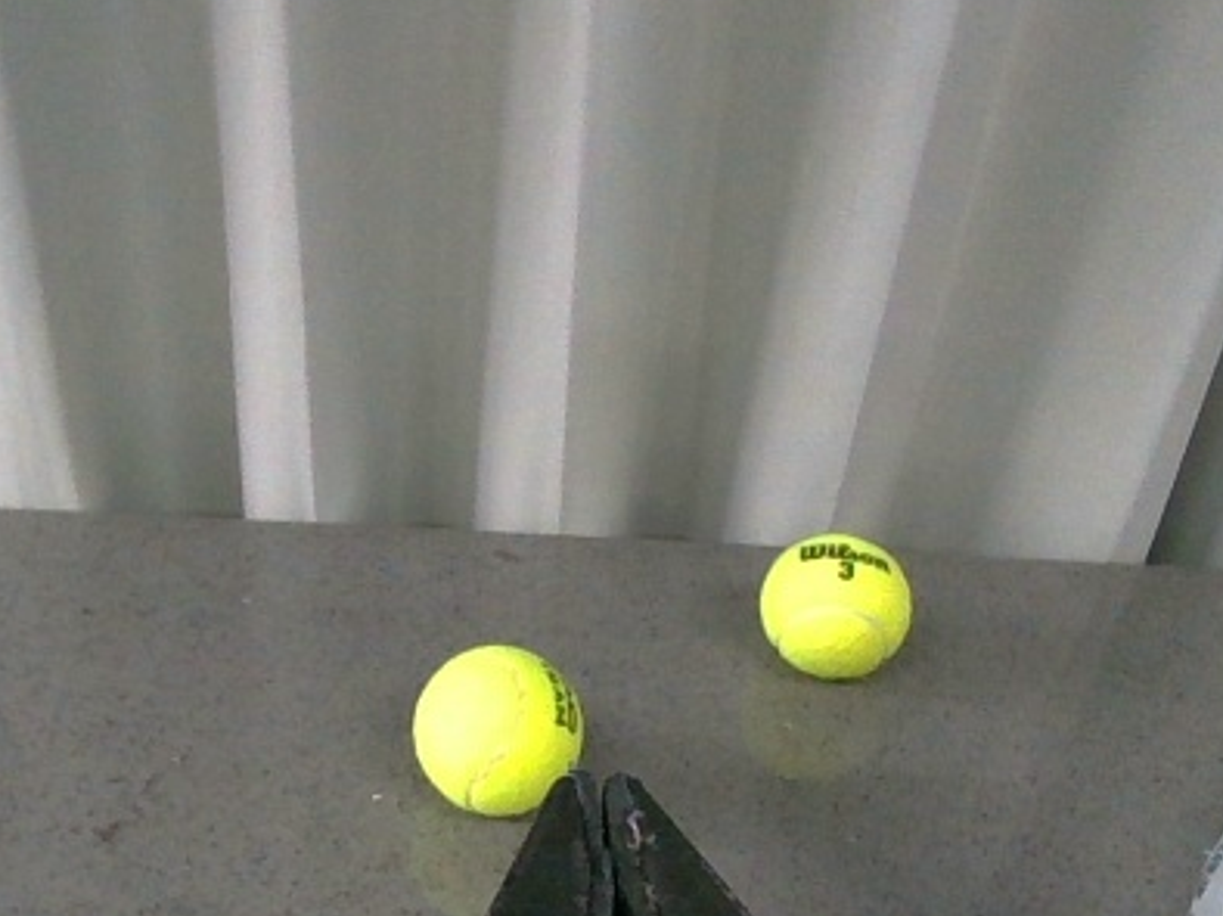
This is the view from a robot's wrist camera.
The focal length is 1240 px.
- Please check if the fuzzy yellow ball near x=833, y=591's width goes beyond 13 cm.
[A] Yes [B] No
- B
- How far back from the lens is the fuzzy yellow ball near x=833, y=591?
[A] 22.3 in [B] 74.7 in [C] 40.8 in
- A
